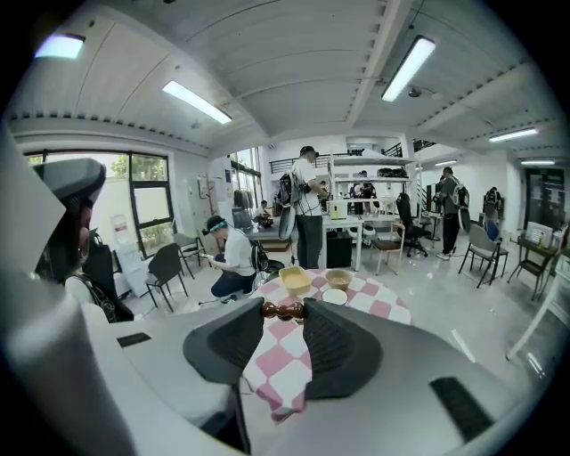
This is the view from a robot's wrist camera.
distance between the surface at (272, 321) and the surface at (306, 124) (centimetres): 356
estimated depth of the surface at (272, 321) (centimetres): 38
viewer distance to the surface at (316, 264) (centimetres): 161
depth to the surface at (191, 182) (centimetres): 238
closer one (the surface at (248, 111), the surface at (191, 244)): surface at (248, 111)
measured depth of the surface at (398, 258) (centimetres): 189
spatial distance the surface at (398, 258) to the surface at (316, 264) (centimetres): 161
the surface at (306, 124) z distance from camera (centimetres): 261
